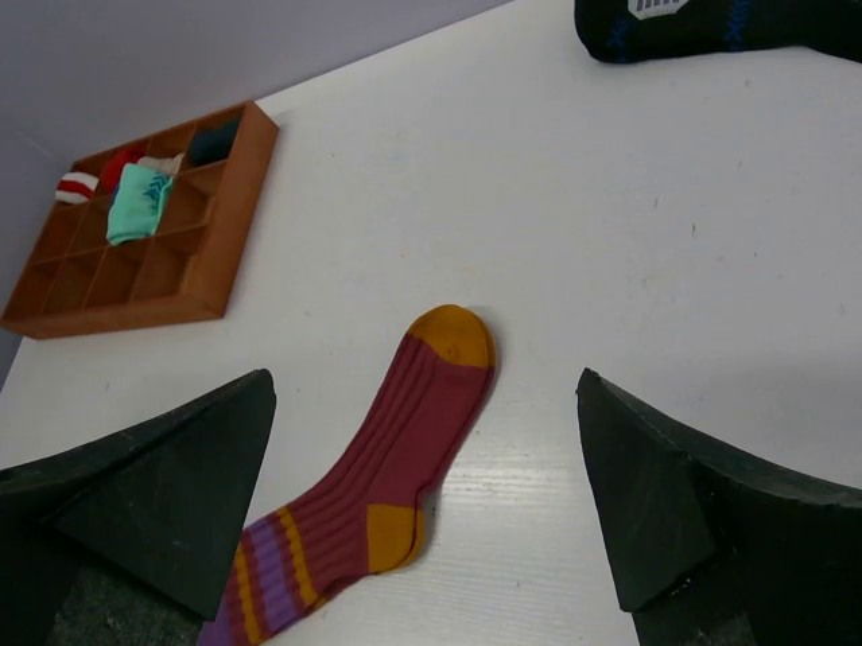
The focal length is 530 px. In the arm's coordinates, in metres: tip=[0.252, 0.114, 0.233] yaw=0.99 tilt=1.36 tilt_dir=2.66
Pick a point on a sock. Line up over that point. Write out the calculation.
Sock: pixel (354, 528)
Going straight down, the gripper lands at: (596, 494)
Error right in the picture ≈ -0.171 m
Error up in the picture ≈ -0.015 m
Picture right, in the arm's axes = (cos(yaw), sin(yaw)) = (cos(0.99), sin(0.99)) = (0.549, 0.836)
Picture up, in the arm's axes = (-sin(yaw), cos(yaw)) = (-0.836, 0.549)
Move = error right × picture right + error up × picture up = -0.171 × (0.549, 0.836) + (-0.015) × (-0.836, 0.549) = (-0.081, -0.151) m
New position = tip + move = (0.252, 0.114) + (-0.081, -0.151) = (0.171, -0.037) m
Length of the move = √((-0.081)² + (-0.151)²) = 0.171 m
Lined up before the move (within 0.02 m)? 0.171 ≥ 0.02, so no
